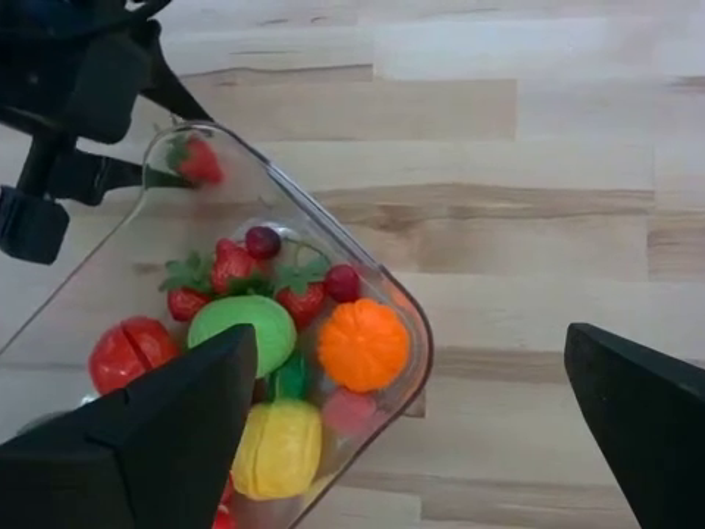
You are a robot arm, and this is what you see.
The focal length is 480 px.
camera range to the lime-green fruit near x=269, y=326 - 27 centimetres.
true distance pixel x=597, y=28 to pixel x=363, y=115 - 16 centimetres.
straight-line distance the red tomato near x=129, y=353 to the lime-green fruit near x=269, y=326 - 9 centimetres.
camera range to pixel x=309, y=438 - 26 centimetres.
closer one (pixel x=619, y=238, pixel x=301, y=150) - Pixel x=619, y=238.
line length pixel x=360, y=426 to pixel x=301, y=150 - 19 centimetres.
pixel x=619, y=238 distance from pixel x=498, y=199 - 8 centimetres.
